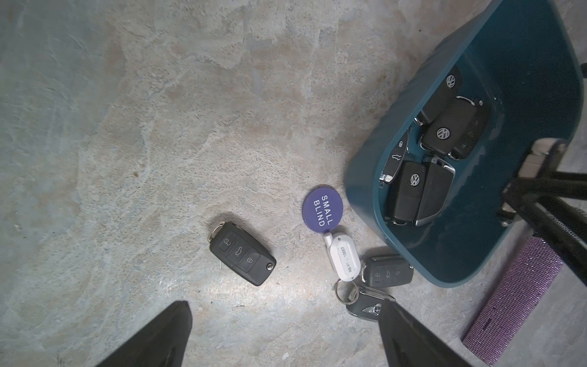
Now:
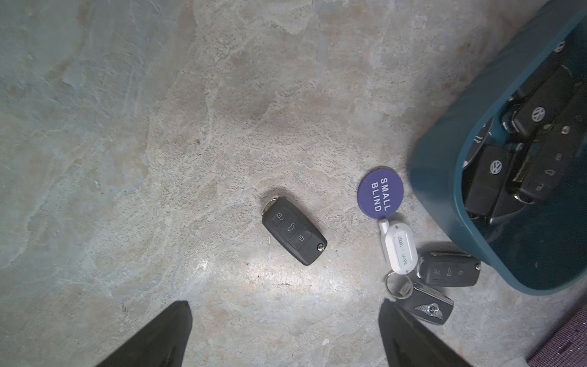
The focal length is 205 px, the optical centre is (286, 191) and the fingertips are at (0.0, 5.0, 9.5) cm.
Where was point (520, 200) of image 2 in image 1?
[437, 206]
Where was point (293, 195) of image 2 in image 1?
[241, 218]
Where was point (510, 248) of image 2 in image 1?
[436, 247]
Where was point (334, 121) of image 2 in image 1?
[273, 147]
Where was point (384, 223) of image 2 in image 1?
[328, 236]
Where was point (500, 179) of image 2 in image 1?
[419, 190]
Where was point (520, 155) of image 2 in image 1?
[434, 168]
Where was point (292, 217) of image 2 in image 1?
[239, 241]
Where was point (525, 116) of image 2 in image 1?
[433, 135]
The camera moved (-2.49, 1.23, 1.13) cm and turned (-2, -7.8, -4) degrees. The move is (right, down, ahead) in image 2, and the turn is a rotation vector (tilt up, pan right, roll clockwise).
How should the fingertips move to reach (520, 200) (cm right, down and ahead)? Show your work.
Same point in image 1: (437, 206)
Lens distortion: small
Corrected for the turn = (437, 206) rotated by (2, 7.8, 4) degrees = (483, 213)
Shift in x = 483 - 520 = -37 px
Pixels from centre = 483 - 286 = 197 px
Depth = (focal length × move right - pixels from centre × move ahead) / shift = (205 × (-2.49) - 197 × 1.13) / (-37) = (-510.45 - 222.61) / (-37) = -733.06 / (-37) = 19.8 cm
Right of the camera = (x - centre x) × depth / focal length = (520 - 286) × 19.8 / 205 = 22.6 cm
Down from the camera = (y - centre y) × depth / focal length = (200 - 191) × 19.8 / 205 = 0.9 cm
From the fingertips = (right, down, depth) - fingertips = (22.6, 0.9, 19.8) - (0.0, 5.0, 9.5) = (22.6, -4.1, 10.3) cm
Between the fingers? no
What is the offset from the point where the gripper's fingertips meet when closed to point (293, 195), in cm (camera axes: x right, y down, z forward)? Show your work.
Same point in image 1: (241, 218)
Lens distortion: small
Corrected for the turn = (241, 218) rotated by (2, 7.8, 4) degrees = (268, 208)
Shift in x = 268 - 293 = -25 px
Pixels from centre = 268 - 286 = -18 px
Depth = (focal length × move right - pixels from centre × move ahead) / shift = (205 × (-2.49) - (-18) × 1.13) / (-25) = (-510.45 - (-20.34)) / (-25) = -490.11 / (-25) = 19.6 cm
Right of the camera = (x - centre x) × depth / focal length = (293 - 286) × 19.6 / 205 = 0.7 cm
Down from the camera = (y - centre y) × depth / focal length = (195 - 191) × 19.6 / 205 = 0.4 cm
From the fingertips = (right, down, depth) - fingertips = (0.7, 0.4, 19.6) - (0.0, 5.0, 9.5) = (0.7, -4.6, 10.1) cm
Between the fingers? no
